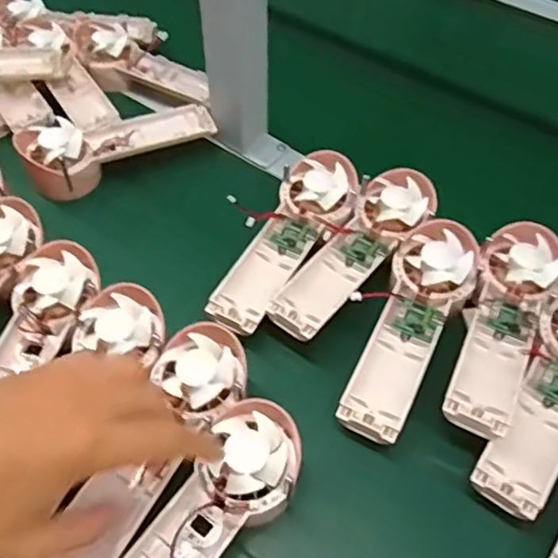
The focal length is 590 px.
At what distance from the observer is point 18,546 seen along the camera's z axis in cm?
26.1

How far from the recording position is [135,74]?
2.027 feet

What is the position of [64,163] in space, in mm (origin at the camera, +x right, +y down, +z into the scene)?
(-185, -99, 509)

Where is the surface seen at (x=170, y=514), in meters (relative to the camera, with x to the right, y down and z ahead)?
(-0.064, 0.139, 0.348)

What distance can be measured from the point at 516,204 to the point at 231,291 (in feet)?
2.649

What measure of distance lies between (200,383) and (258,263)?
0.415 ft

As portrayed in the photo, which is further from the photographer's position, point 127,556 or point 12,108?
point 12,108

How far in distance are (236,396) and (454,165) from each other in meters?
0.850

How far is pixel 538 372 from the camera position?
0.405 metres

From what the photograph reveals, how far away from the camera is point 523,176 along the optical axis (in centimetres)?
106.7

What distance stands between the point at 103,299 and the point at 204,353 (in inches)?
3.55

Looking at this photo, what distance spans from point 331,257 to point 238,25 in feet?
0.689

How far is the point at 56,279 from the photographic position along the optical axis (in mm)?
425

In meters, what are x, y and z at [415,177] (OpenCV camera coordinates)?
(0.113, -0.084, 0.488)

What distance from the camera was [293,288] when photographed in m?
0.443

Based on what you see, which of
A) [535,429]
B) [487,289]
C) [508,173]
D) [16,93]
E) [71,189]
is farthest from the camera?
[508,173]

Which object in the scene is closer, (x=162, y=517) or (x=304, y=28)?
(x=162, y=517)

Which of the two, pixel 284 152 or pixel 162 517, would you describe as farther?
pixel 284 152

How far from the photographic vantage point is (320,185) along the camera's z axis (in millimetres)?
486

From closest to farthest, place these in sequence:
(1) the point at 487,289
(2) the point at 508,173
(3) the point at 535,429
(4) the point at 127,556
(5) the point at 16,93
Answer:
(4) the point at 127,556
(3) the point at 535,429
(1) the point at 487,289
(5) the point at 16,93
(2) the point at 508,173

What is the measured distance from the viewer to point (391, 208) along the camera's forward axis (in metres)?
0.476

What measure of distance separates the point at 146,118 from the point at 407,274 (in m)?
0.294

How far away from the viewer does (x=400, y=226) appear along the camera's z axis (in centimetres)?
47.4
